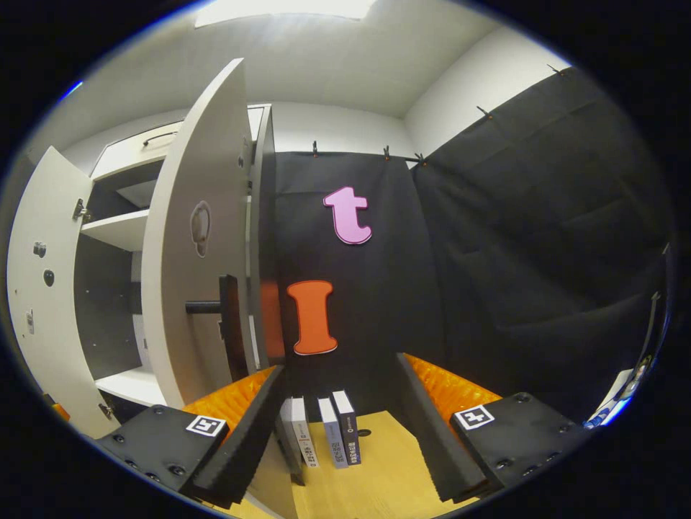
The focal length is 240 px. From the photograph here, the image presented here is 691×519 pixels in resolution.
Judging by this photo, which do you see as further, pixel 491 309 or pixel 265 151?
pixel 491 309

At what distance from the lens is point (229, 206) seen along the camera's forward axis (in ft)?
0.826

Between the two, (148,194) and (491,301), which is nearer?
(148,194)

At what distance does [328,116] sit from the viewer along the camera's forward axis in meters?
1.391

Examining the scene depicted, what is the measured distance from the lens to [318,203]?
867mm

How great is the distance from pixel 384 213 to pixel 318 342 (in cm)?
61.3

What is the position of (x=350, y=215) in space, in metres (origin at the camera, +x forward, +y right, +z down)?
(0.878, 0.019, -0.191)

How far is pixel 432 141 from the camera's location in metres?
1.327

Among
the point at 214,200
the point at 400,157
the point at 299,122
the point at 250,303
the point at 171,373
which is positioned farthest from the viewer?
the point at 299,122

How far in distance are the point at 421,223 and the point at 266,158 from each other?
2.268 ft

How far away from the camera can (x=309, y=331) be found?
0.739 metres

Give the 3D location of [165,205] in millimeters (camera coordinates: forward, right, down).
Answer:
(104, -107, -38)

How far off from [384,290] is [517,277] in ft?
1.575

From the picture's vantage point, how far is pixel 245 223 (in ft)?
1.148

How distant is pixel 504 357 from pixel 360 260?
2.151ft

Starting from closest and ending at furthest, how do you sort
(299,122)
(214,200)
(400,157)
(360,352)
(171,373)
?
(171,373) → (214,200) → (360,352) → (400,157) → (299,122)

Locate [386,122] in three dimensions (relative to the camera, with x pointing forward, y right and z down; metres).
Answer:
(1.522, 0.346, -1.233)

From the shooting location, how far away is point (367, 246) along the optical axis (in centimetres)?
85.9

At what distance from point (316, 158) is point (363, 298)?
0.716 meters

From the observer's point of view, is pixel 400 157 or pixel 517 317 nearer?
pixel 517 317

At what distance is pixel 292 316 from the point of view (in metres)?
0.739

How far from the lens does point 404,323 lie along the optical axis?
80.9 cm

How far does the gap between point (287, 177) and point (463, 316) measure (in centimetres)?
92.5
